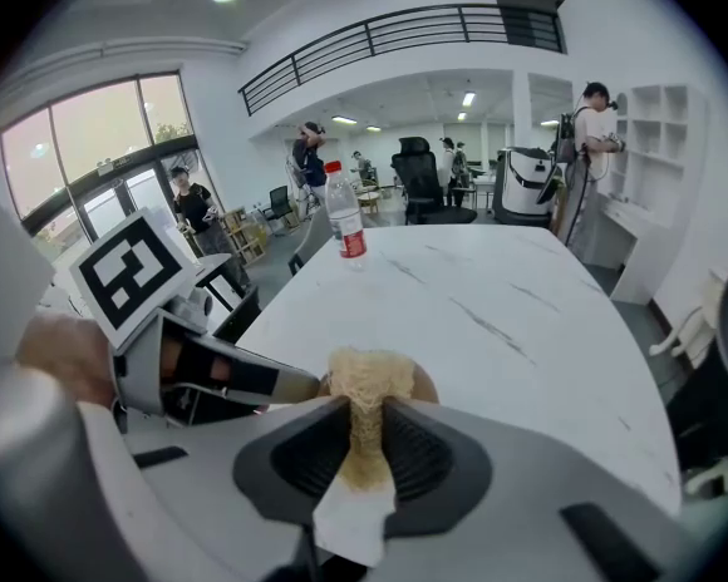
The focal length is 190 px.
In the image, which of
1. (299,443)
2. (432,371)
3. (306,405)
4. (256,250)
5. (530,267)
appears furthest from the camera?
(256,250)

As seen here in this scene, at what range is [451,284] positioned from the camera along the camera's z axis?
324 mm

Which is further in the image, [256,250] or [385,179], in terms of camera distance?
[385,179]

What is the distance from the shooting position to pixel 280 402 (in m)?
0.12

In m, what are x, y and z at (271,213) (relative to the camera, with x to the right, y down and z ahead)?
(-1.964, -1.662, 3.708)

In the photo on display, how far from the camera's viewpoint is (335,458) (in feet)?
0.26

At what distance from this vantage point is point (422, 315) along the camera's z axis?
28.0cm

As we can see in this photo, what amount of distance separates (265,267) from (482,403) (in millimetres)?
2963

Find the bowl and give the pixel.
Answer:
(423, 383)

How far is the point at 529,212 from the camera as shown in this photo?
1834mm

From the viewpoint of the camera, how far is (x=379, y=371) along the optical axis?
0.332ft

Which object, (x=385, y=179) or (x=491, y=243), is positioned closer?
(x=491, y=243)

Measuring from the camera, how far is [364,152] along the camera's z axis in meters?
4.72

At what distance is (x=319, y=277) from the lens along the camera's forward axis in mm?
434

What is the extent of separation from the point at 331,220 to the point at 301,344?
0.24 metres

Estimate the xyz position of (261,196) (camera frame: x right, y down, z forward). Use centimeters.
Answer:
(-232.1, -217.5, 381.7)

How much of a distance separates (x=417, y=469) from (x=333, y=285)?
360 mm

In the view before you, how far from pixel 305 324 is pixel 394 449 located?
267mm
